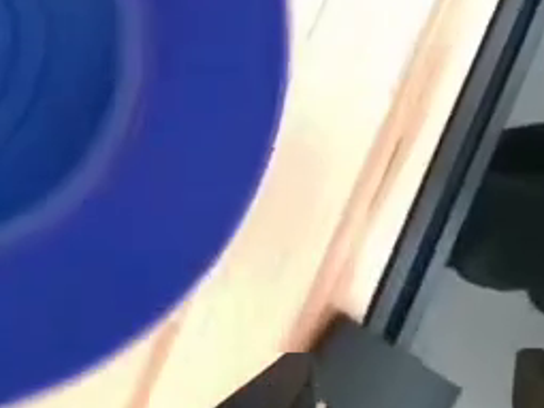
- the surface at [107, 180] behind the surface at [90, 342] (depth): 3.0 centimeters
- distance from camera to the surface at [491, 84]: 21.3 centimeters
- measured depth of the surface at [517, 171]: 83.4 centimeters
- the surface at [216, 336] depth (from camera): 18.7 centimeters
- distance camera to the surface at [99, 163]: 16.1 centimeters
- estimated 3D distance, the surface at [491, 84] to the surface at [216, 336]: 11.4 centimeters
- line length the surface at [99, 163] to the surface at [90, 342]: 4.7 centimeters
